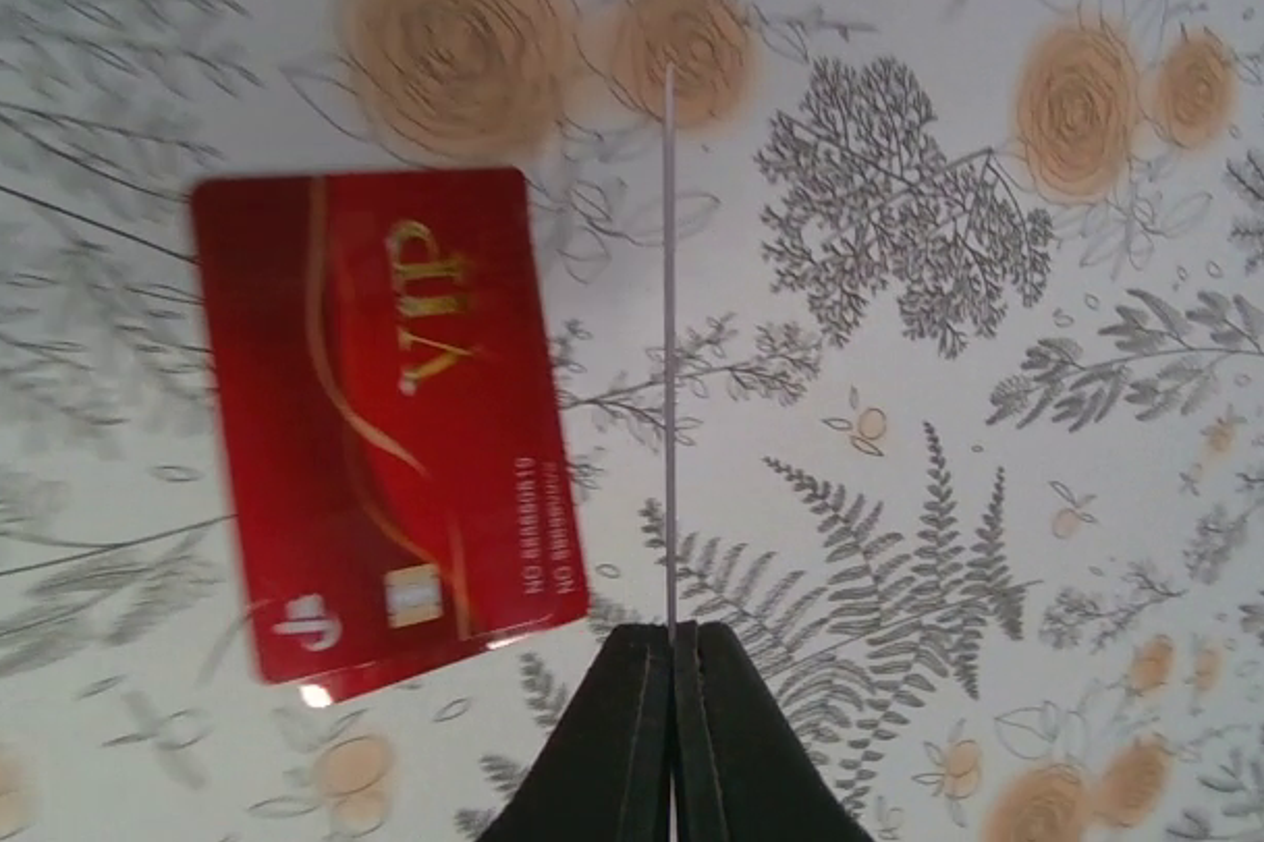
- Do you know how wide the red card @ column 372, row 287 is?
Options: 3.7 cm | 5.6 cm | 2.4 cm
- 5.6 cm
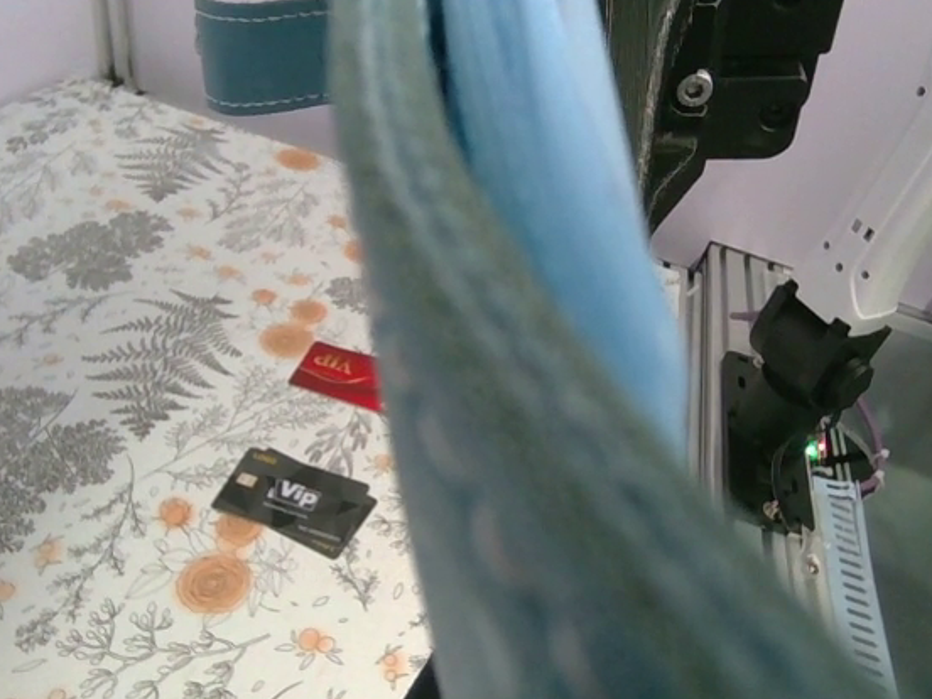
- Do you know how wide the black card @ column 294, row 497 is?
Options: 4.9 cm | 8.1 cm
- 4.9 cm
